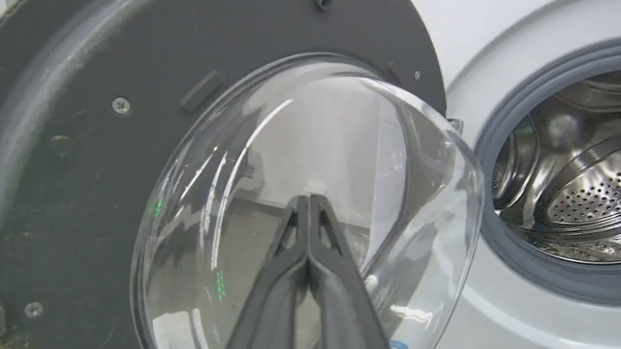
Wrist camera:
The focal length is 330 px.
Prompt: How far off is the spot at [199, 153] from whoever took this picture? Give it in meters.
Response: 0.178

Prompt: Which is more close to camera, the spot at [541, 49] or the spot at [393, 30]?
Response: spot at [393, 30]

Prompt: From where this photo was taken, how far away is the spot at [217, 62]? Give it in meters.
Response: 0.181

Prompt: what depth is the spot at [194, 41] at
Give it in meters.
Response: 0.171

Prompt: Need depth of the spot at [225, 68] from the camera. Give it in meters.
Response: 0.185

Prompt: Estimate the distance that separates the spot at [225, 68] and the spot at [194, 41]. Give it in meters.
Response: 0.021

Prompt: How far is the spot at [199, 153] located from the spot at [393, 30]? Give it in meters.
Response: 0.195

